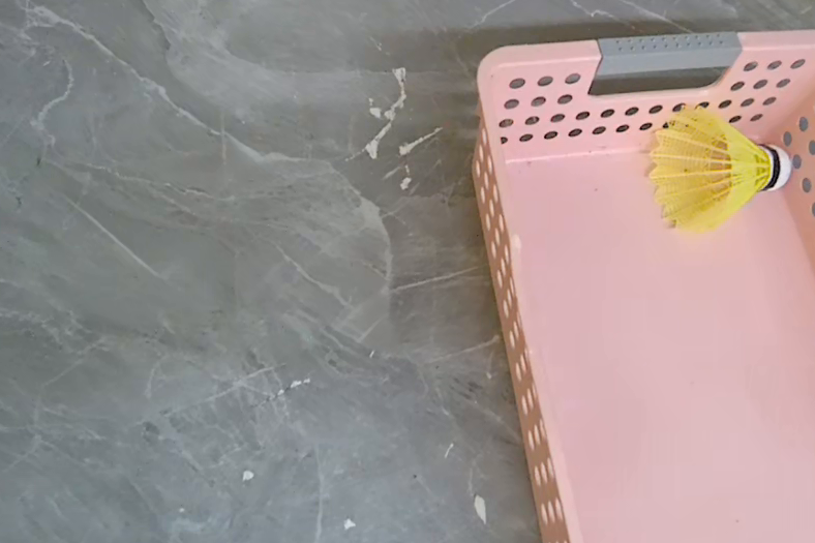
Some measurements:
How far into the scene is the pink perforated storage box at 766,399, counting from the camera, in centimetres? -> about 37.1 centimetres
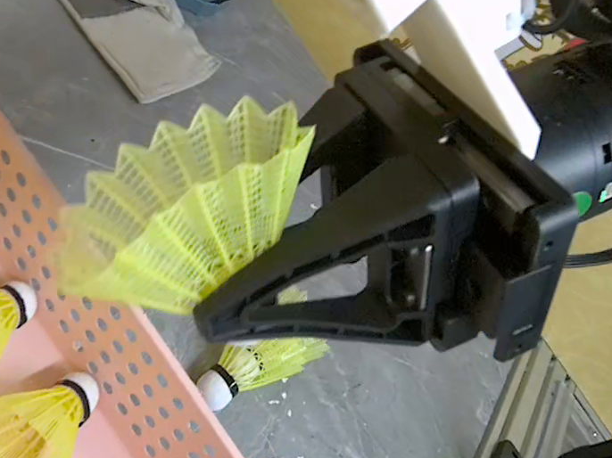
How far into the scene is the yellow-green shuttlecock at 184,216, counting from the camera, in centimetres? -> about 15.1 centimetres
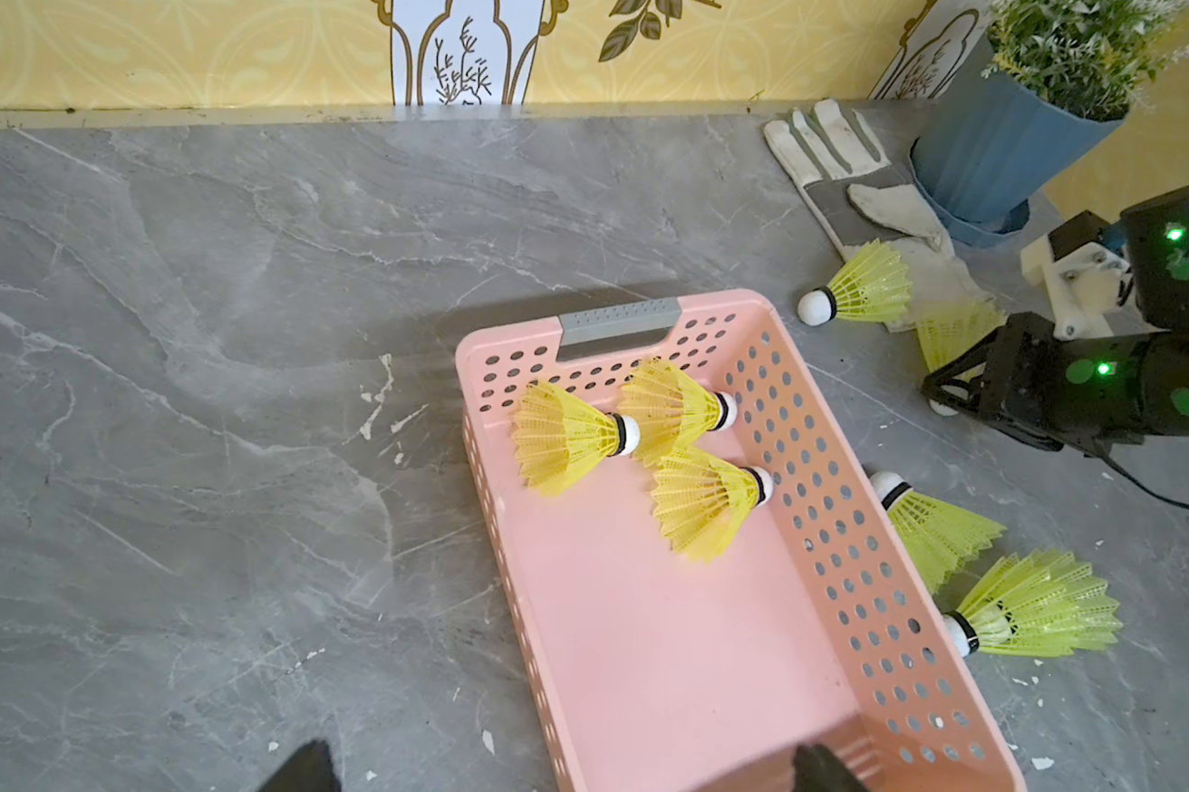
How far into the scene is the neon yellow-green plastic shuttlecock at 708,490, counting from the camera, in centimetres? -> about 37.8 centimetres
